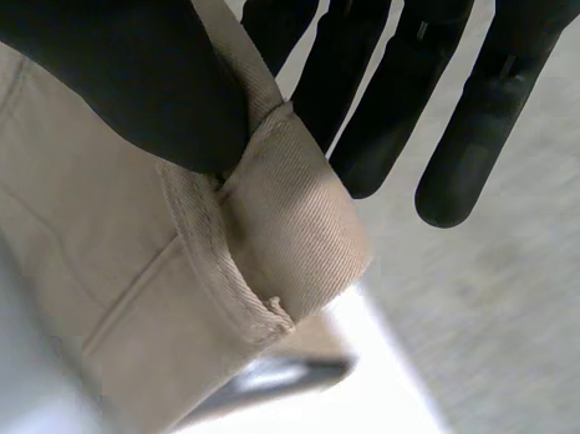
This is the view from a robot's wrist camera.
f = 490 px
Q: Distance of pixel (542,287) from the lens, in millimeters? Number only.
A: 535
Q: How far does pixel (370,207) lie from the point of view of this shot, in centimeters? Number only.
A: 58.4
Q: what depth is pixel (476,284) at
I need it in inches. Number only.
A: 21.9
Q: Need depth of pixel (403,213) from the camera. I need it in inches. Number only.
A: 22.5
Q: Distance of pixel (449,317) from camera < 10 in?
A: no
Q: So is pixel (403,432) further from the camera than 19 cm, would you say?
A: yes
